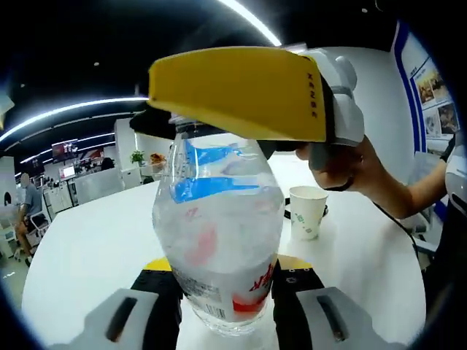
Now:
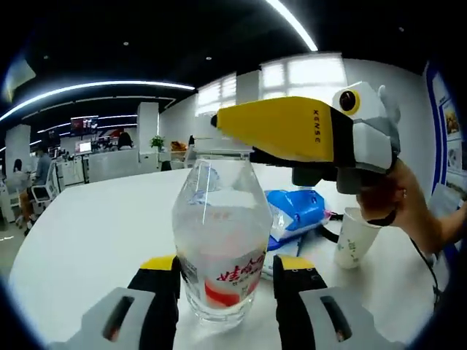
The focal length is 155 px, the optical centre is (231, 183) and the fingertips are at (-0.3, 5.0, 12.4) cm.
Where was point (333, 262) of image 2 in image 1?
[292, 238]
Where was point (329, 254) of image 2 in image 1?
[288, 231]
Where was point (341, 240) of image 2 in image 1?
[292, 215]
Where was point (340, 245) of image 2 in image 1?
[292, 220]
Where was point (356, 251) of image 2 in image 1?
[305, 223]
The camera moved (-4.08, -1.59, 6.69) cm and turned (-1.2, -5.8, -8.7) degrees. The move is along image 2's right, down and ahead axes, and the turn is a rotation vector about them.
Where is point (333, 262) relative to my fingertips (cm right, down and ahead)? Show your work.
In image 1: (292, 238)
Lens distortion: too large to triangulate
Depth ≈ 18.3 cm
Right of the camera ≈ 16.3 cm
Down from the camera ≈ 12.6 cm
Offset = (right, down, depth) - fingertips = (16.3, 12.6, 18.3) - (-0.3, 5.0, 12.4) = (16.6, 7.6, 5.9) cm
Between the fingers? no
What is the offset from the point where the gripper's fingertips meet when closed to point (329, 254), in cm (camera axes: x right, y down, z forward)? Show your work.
In image 1: (288, 231)
Lens distortion: too large to triangulate
Depth ≈ 20.5 cm
Right of the camera ≈ 16.7 cm
Down from the camera ≈ 12.0 cm
Offset = (right, down, depth) - fingertips = (16.7, 12.0, 20.5) - (-0.3, 5.0, 12.4) = (17.0, 7.0, 8.1) cm
Between the fingers? no
